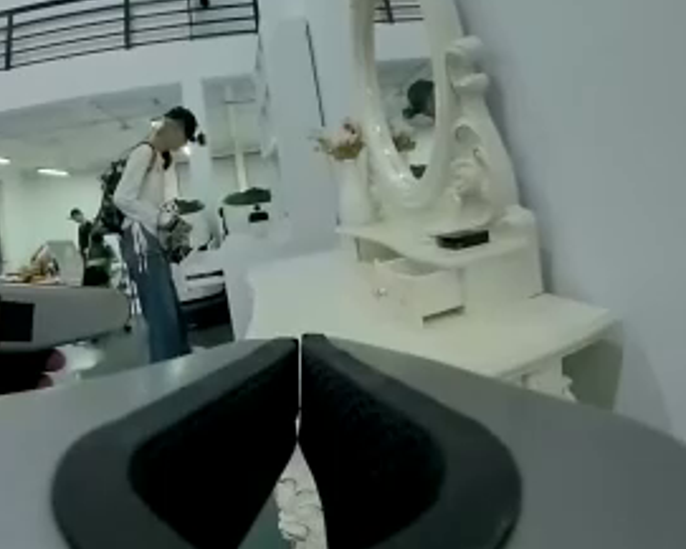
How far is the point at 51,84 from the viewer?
10.958ft

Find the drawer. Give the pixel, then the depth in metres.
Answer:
(413, 294), 0.554 metres

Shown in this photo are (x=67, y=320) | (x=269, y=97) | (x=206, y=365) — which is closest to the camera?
(x=206, y=365)

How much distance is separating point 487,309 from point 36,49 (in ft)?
17.68

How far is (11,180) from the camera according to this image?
179.94 inches

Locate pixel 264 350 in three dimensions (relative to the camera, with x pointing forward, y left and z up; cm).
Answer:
(10.6, 2.1, -2.1)

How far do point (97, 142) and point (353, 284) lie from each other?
5363mm

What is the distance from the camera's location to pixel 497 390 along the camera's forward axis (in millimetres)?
87

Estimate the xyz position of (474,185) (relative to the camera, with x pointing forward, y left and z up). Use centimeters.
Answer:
(62.6, -22.5, 14.1)

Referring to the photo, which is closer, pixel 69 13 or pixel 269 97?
pixel 269 97

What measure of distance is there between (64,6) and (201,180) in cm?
302.9

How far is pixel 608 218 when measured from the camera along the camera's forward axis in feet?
1.51

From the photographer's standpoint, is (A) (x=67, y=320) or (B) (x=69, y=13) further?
(B) (x=69, y=13)

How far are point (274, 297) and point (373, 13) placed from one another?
0.83m

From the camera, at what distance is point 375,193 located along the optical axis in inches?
44.81

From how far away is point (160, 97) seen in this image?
3.81 metres

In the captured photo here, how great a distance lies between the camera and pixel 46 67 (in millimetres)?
3272

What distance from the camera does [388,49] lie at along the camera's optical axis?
930 millimetres
